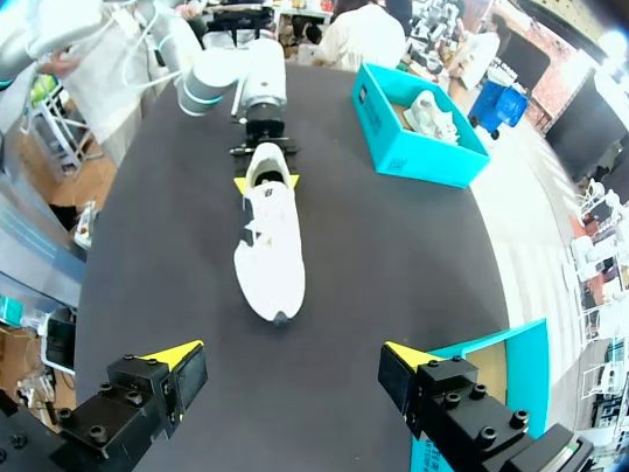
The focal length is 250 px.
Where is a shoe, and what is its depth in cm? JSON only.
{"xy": [268, 262], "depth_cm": 35.3}
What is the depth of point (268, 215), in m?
0.364
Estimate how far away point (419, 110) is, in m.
0.566
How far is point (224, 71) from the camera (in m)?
0.381
